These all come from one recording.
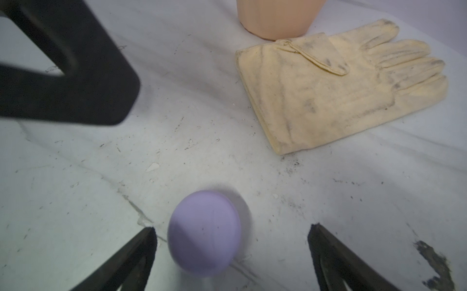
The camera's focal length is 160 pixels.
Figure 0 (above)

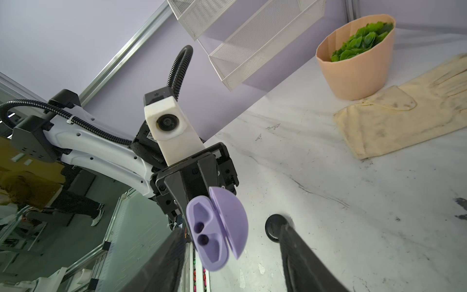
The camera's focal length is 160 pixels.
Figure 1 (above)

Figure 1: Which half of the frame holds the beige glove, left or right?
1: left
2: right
2
